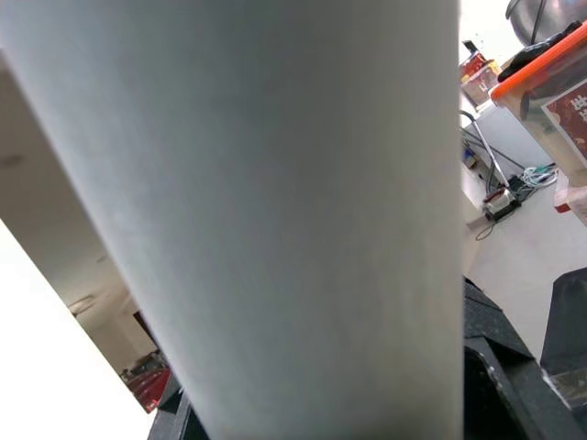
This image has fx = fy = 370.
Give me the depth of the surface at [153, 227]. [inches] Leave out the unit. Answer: 2
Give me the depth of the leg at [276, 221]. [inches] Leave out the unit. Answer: 2
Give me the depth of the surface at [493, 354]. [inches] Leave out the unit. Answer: 3
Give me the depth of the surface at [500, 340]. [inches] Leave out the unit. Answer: 3
